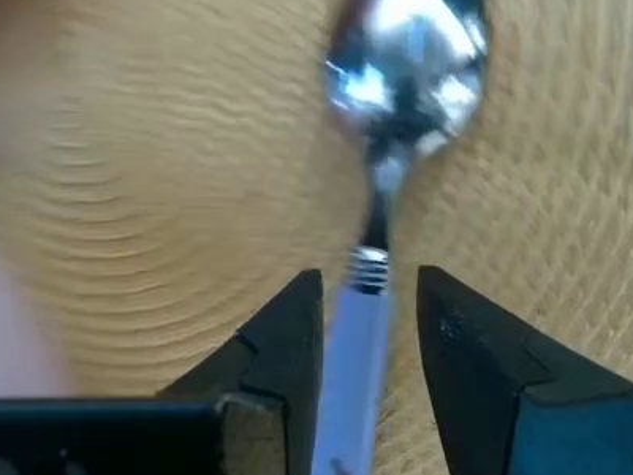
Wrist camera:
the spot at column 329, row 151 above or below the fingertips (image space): above
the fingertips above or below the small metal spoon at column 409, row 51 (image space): below
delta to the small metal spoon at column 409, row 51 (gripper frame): right: 0.7 cm, up: 4.8 cm, forward: 1.4 cm
